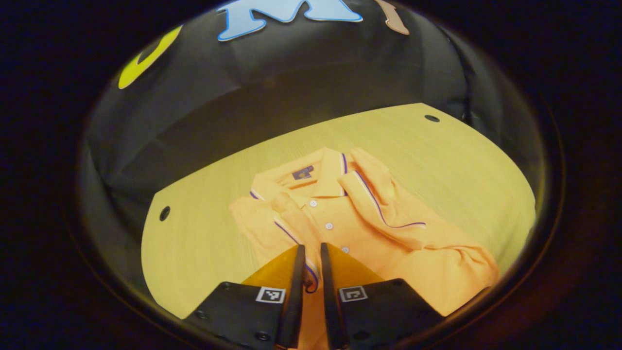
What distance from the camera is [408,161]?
25.8 cm

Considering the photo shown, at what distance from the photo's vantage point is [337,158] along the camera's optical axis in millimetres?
265

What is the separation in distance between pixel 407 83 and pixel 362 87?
229 mm

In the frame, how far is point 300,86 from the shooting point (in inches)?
13.94

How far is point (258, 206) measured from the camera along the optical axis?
22.8 cm

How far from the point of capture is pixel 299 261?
0.103m

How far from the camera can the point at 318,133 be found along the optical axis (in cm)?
40.0

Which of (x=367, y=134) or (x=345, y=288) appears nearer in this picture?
(x=345, y=288)

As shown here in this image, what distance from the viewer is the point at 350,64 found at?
0.327m

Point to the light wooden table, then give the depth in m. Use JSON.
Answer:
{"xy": [204, 243], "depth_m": 0.208}

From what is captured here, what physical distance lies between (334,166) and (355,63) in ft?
1.247

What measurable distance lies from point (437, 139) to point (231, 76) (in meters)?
0.555

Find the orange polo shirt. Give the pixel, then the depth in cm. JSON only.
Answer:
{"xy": [384, 233], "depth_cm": 15.5}

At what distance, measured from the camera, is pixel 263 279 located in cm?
7.5

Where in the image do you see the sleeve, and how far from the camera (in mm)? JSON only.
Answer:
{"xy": [292, 228], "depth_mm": 177}

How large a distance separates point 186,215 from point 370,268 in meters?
0.379

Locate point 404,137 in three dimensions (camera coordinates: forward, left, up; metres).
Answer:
(0.316, -0.223, 0.111)

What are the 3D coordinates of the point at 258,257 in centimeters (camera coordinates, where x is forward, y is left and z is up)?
(17.2, 7.0, -11.9)

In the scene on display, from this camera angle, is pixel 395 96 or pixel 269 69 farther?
pixel 395 96

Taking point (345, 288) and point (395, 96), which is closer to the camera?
point (345, 288)
